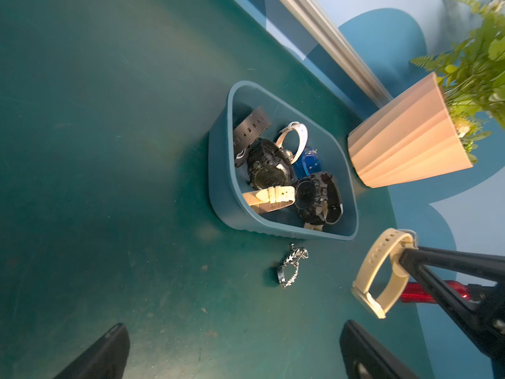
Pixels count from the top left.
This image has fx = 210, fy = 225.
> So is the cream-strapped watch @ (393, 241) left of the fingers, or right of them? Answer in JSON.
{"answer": "right"}
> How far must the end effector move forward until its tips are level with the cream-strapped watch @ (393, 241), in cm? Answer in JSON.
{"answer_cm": 8.7}
